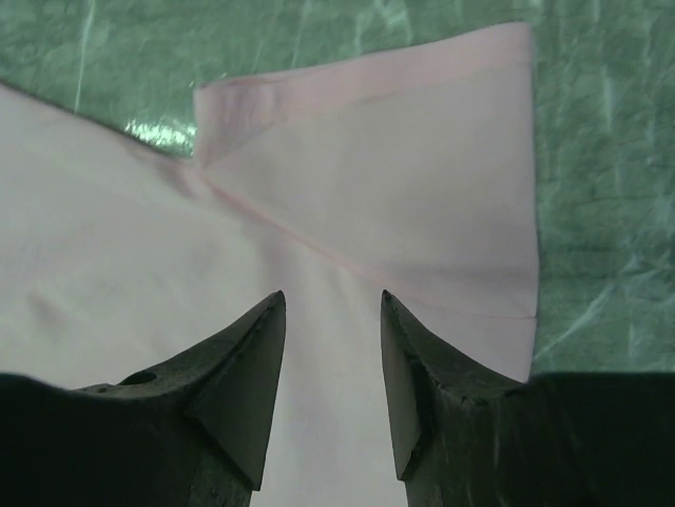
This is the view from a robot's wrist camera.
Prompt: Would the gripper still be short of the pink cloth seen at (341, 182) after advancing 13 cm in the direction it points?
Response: no

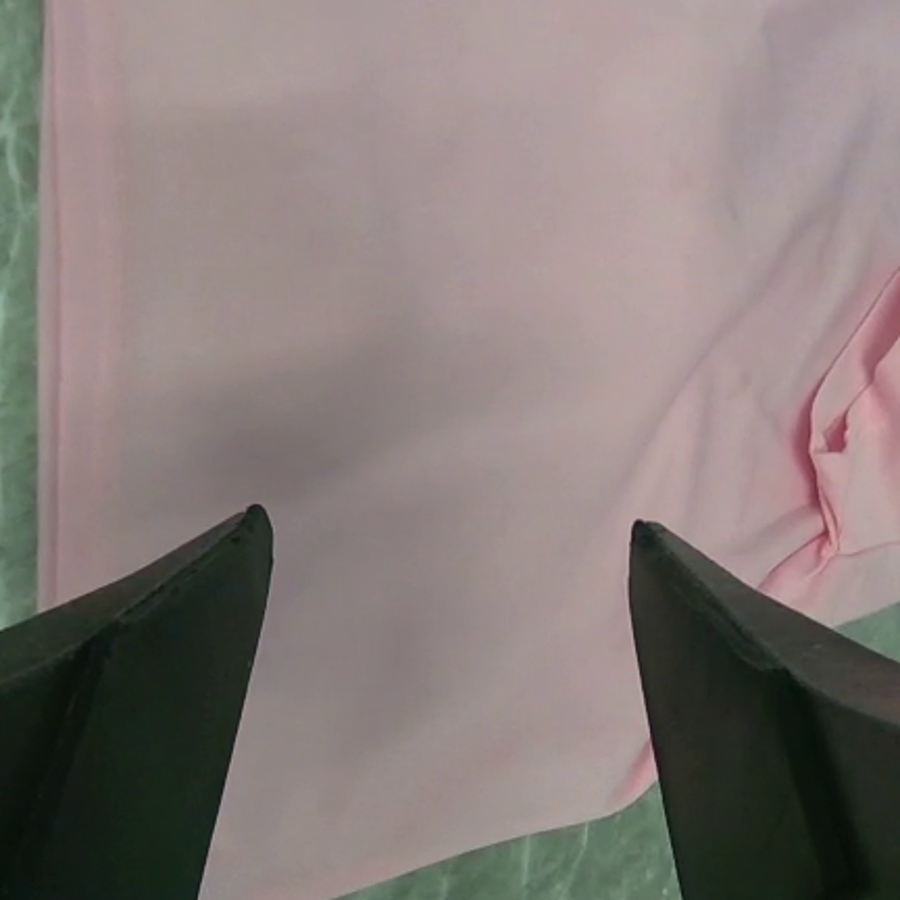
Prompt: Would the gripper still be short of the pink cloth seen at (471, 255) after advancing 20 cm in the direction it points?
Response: no

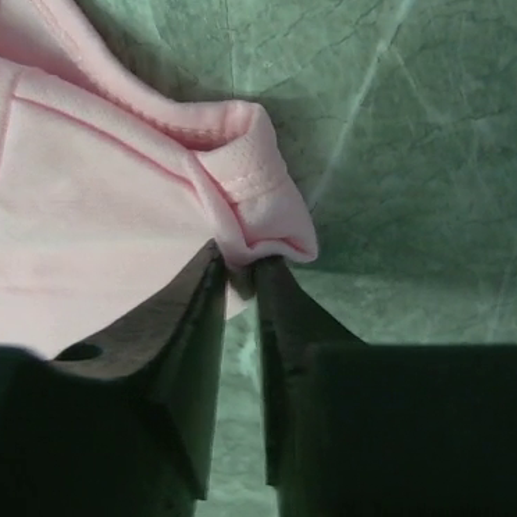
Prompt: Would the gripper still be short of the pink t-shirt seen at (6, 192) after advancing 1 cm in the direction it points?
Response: yes

